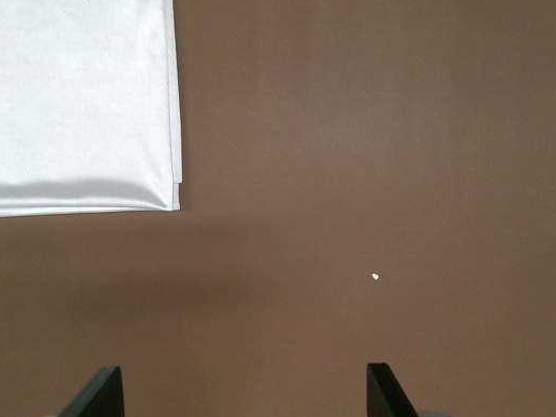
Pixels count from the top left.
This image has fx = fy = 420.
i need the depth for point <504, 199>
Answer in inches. 23.8
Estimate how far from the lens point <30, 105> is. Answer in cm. 56.9
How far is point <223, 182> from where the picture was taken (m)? 0.590
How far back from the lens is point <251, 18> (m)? 0.573
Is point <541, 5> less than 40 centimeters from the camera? nope
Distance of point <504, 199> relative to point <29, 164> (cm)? 67.8
